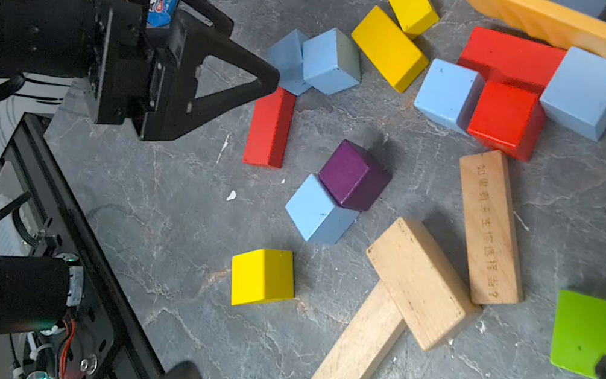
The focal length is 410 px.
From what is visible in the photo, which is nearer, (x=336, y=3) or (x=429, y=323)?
(x=429, y=323)

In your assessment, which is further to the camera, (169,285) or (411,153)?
(169,285)

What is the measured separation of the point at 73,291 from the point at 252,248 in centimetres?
21.1

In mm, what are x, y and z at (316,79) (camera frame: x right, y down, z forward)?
(11, -73, 288)

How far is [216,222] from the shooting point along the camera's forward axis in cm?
36.8

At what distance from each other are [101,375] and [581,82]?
0.44 m

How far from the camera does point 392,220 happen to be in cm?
25.7

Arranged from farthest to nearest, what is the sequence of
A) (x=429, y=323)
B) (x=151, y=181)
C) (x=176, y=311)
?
(x=151, y=181) > (x=176, y=311) > (x=429, y=323)

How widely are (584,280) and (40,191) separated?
60.5 centimetres

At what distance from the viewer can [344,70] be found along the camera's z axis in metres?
0.28

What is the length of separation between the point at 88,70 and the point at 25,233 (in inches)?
13.35

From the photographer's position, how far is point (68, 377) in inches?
17.28

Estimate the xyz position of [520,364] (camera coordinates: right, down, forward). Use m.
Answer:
(0.111, 0.083, 0.195)

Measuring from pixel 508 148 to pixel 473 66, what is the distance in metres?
0.06

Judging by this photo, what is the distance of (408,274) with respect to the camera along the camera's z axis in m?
0.21

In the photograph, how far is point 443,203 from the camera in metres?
0.23

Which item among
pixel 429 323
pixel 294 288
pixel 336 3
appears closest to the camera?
pixel 429 323

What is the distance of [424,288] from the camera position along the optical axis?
0.671ft

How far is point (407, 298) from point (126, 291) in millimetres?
305

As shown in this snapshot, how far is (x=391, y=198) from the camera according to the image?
0.26 m

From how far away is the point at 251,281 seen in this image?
286 millimetres

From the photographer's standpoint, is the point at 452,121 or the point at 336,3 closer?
the point at 452,121

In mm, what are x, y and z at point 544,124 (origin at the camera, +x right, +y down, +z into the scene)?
(132, -33, 198)
